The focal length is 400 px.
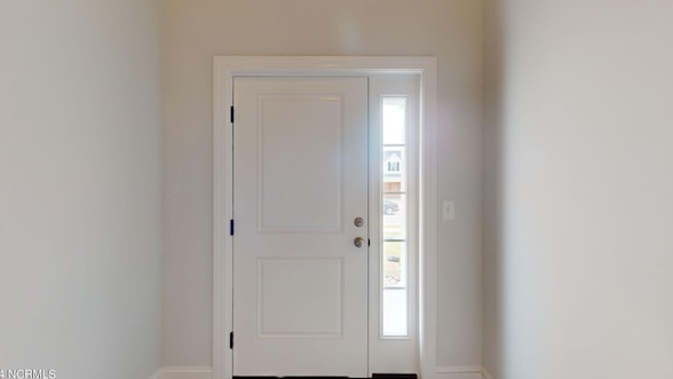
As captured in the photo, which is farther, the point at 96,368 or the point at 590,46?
the point at 96,368

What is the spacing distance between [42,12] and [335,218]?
1.72 meters

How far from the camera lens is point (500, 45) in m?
2.22

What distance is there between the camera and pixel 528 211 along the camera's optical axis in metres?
1.93

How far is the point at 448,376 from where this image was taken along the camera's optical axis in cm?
244

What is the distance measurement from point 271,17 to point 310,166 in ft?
3.05

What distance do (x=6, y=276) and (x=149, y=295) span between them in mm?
1050

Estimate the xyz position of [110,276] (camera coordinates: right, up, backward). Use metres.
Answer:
(-1.07, -0.41, -1.88)

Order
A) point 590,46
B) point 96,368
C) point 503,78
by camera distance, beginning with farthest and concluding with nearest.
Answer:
point 503,78, point 96,368, point 590,46

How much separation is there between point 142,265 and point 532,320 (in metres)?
2.02

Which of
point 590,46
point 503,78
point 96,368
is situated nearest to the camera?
point 590,46

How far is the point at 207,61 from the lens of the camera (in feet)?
7.92

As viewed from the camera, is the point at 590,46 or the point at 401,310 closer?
the point at 590,46

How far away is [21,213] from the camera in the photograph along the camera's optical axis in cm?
134

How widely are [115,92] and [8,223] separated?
87 centimetres

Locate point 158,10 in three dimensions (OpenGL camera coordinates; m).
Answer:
(-1.06, 1.07, -2.37)

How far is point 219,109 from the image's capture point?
2.41m

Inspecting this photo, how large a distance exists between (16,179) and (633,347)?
2053 mm

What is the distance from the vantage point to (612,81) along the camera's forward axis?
1.34 meters

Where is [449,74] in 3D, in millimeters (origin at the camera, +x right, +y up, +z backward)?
(689, 700, -2444)

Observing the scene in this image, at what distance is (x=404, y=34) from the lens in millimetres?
2427

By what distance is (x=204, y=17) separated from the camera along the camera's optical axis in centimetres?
241

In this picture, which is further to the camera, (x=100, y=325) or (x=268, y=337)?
(x=268, y=337)
